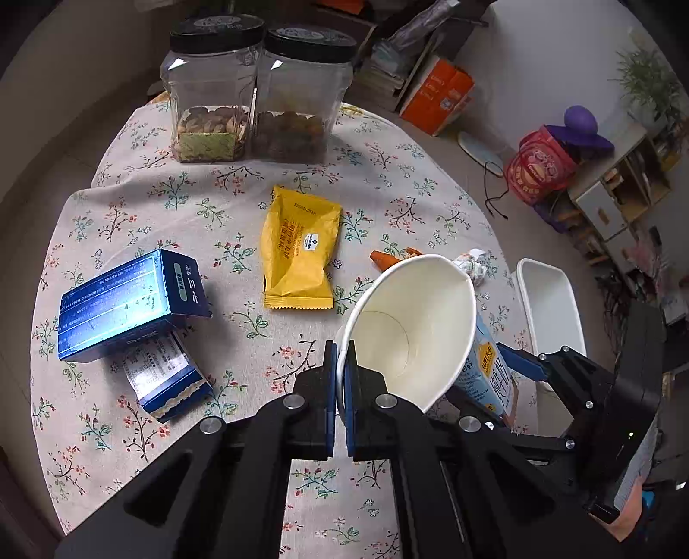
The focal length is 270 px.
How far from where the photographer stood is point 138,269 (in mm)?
146

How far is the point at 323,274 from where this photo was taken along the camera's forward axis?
22.6 cm

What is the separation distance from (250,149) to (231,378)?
0.817 feet

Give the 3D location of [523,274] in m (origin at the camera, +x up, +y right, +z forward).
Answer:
(0.011, 0.314, 0.390)

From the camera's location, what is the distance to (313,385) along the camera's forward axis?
0.09 m

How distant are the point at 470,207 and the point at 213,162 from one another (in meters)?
0.37

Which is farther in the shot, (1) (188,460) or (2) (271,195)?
(2) (271,195)

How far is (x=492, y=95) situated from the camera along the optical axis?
88.9cm

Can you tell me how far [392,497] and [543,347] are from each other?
48.6 centimetres

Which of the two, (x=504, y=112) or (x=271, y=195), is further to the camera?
(x=504, y=112)

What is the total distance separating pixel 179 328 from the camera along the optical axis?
0.17 meters

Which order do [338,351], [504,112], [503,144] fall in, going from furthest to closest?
1. [503,144]
2. [504,112]
3. [338,351]

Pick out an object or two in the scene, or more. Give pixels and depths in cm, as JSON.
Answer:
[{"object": "yellow wrapper", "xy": [301, 252], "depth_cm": 23.8}, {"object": "worktop", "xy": [241, 179], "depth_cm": 24.7}, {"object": "blue box", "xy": [128, 301], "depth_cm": 13.4}, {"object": "paper cup", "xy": [413, 327], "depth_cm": 14.6}]

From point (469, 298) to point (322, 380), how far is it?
7.8 centimetres

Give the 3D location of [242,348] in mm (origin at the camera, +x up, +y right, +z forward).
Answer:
(-56, -83, 200)

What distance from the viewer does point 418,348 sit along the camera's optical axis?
144 mm

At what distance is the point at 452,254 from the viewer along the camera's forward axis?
1.032 ft

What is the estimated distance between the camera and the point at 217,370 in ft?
0.61
